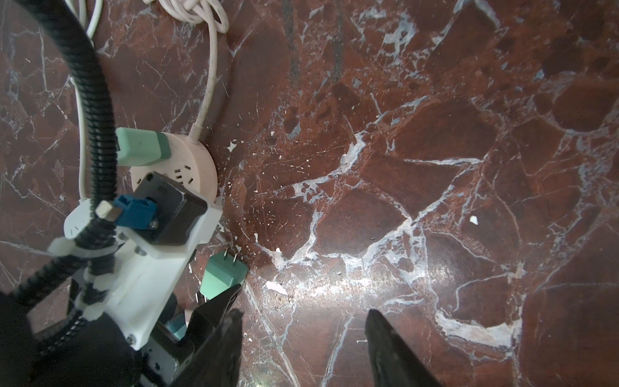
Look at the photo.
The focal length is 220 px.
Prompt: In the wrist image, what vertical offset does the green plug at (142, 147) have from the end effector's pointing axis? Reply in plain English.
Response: Move 3.3 centimetres up.

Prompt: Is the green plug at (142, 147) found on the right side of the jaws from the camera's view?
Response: No

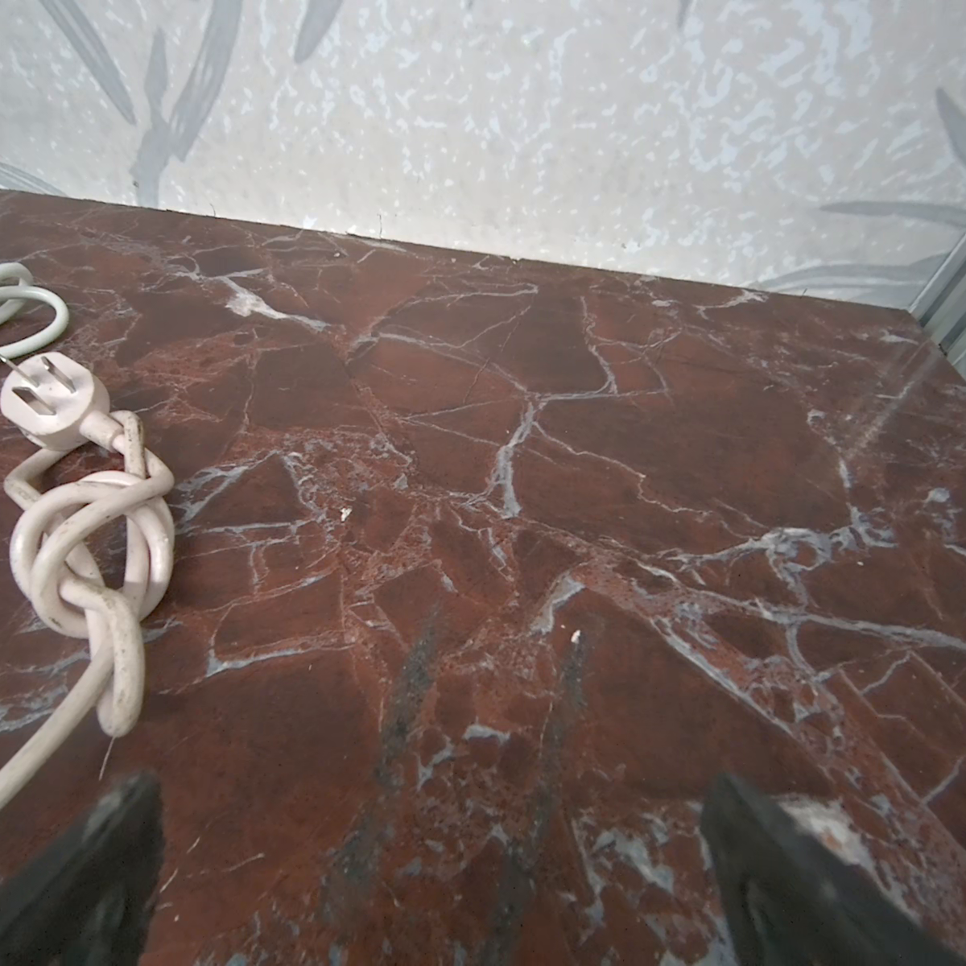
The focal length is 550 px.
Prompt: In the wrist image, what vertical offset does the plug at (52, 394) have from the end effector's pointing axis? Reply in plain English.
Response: Move 1.9 centimetres up.

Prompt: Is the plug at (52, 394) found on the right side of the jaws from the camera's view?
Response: No

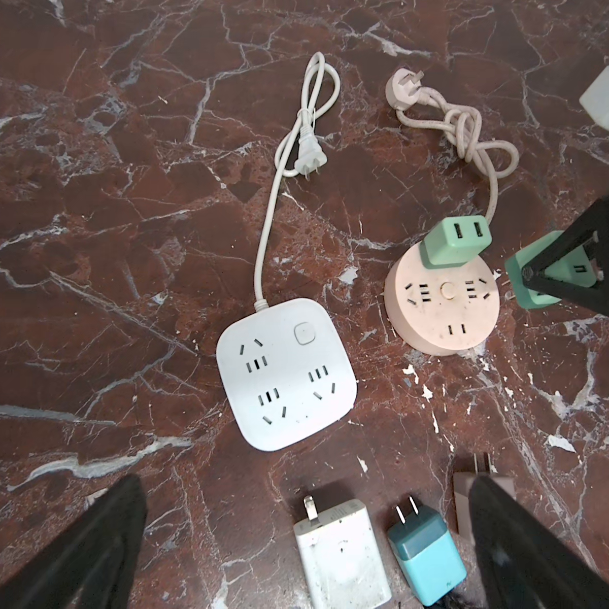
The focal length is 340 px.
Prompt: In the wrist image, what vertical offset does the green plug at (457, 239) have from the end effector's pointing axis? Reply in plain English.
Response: Move 0.8 centimetres up.

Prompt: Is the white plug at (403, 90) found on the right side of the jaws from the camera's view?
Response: Yes

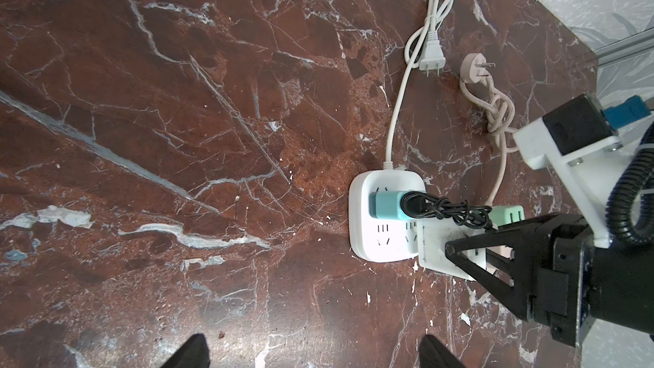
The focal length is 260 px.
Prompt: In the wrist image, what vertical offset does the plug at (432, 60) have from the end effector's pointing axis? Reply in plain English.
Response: Move 9.4 centimetres up.

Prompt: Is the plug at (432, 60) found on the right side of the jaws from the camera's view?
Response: Yes

